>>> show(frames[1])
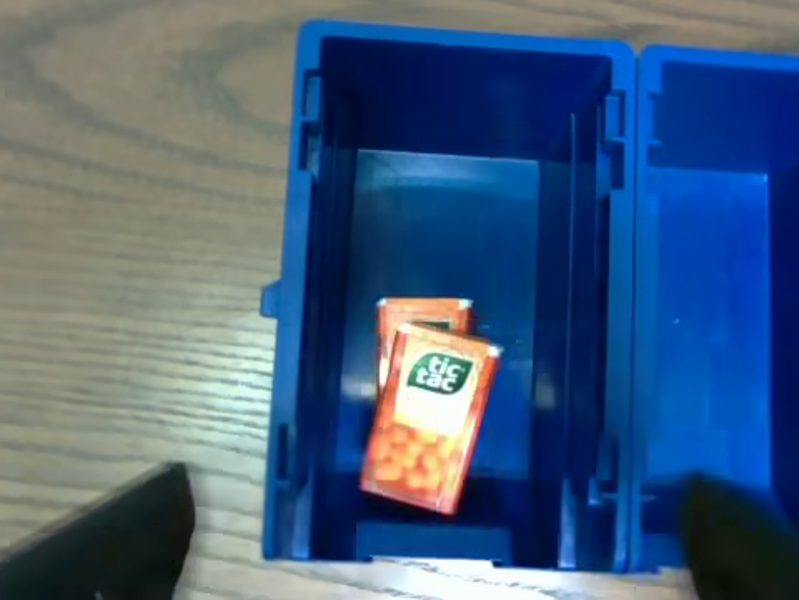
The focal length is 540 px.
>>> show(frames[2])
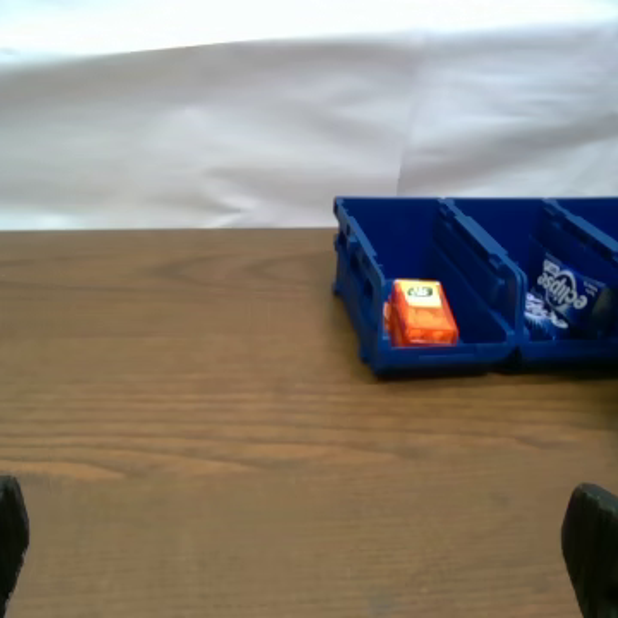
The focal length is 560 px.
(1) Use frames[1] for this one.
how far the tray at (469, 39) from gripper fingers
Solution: 13.0 centimetres
